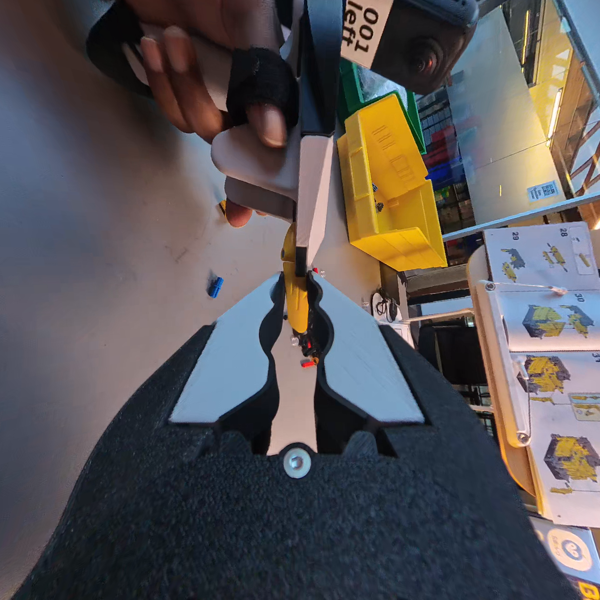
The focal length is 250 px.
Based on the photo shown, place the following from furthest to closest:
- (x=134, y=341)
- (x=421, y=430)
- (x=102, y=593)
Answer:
1. (x=134, y=341)
2. (x=421, y=430)
3. (x=102, y=593)

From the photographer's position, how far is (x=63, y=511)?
4.14 inches

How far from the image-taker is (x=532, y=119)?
3481mm

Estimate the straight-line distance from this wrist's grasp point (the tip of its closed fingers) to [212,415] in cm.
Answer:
10.1

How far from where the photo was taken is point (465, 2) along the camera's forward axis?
5.35 inches

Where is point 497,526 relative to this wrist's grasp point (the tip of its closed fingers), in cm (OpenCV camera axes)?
(3.6, 5.6, -10.6)

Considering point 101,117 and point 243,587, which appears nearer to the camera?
point 243,587

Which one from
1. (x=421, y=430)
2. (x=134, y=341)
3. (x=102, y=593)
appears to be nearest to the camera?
(x=102, y=593)

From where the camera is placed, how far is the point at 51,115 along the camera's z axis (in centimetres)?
12.5

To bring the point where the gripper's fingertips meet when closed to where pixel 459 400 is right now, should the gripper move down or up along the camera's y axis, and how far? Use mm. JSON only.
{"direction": "down", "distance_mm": 42}

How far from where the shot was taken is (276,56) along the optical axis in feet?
0.356

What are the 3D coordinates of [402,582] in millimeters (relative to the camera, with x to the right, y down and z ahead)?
(15, 43, 38)

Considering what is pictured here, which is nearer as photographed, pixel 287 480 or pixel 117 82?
pixel 287 480

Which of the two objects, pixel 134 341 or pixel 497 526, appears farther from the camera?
pixel 134 341

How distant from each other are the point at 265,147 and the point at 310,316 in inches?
6.33

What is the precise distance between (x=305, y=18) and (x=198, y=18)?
59mm

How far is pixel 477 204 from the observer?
12.134ft

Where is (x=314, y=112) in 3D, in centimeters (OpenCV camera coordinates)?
(0.7, -8.4, 11.2)

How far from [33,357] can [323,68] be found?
17.3 cm

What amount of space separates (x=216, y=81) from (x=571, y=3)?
21.052ft

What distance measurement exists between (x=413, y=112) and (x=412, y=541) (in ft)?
2.634

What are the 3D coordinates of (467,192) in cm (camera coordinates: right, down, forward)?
(262.5, -168.1, 394.1)

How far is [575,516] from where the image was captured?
27.3 centimetres

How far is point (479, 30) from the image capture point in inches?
165.54

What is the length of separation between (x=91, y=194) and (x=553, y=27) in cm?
644.9

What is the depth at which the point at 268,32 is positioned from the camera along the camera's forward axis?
0.116 metres

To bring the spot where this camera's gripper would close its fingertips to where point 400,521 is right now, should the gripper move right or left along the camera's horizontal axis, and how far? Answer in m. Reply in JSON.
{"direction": "right", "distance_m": 0.017}
